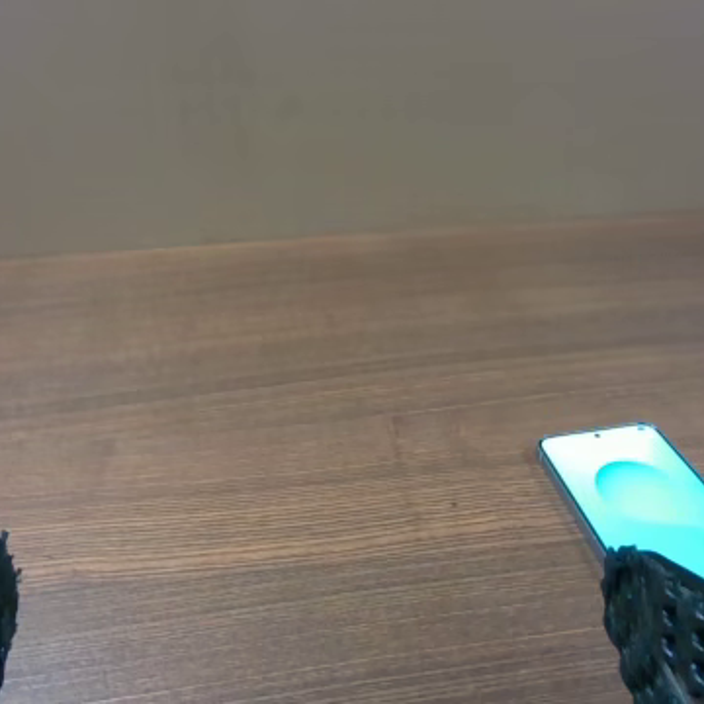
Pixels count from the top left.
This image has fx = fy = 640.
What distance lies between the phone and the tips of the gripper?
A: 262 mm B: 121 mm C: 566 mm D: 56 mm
A
